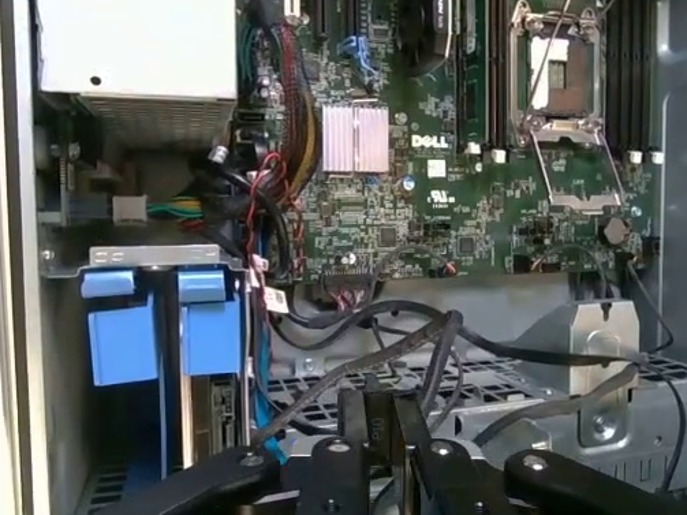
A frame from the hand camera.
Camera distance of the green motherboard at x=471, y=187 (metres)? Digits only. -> 0.378
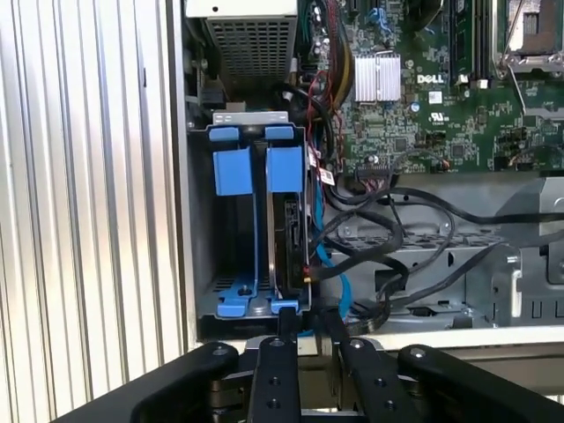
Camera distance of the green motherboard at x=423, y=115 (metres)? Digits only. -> 0.345
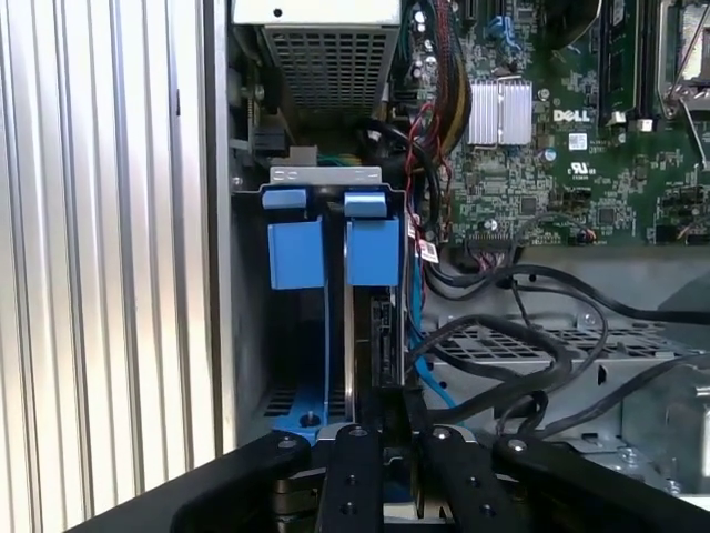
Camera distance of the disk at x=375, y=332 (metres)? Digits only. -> 0.183
